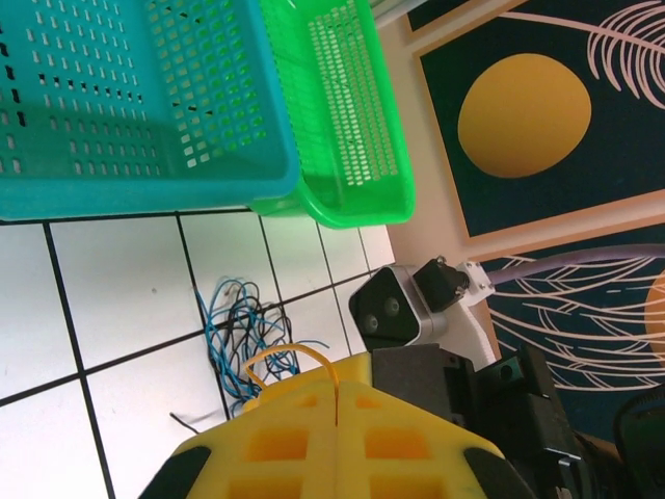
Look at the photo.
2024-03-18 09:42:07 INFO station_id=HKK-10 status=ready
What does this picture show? A yellow gripper holds an orange wire above a white tiled surface, near a tangle of blue and black wires and two plastic baskets.
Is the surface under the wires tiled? Yes, it is covered in white tiles with dark lines between them.
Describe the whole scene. A yellow gripper reaches in from the bottom of the view with an orange wire at its tips, over a white tiled surface where blue and black wires lie in a tangle. Two plastic baskets with slotted sides, one teal and one bright green, sit at the top. On the right are some dark mechanical parts and a cable, with dark panels decorated with golden discs and pale leaf-like lines behind them.
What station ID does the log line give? HKK-10
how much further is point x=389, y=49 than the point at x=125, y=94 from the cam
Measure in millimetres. around 375 mm
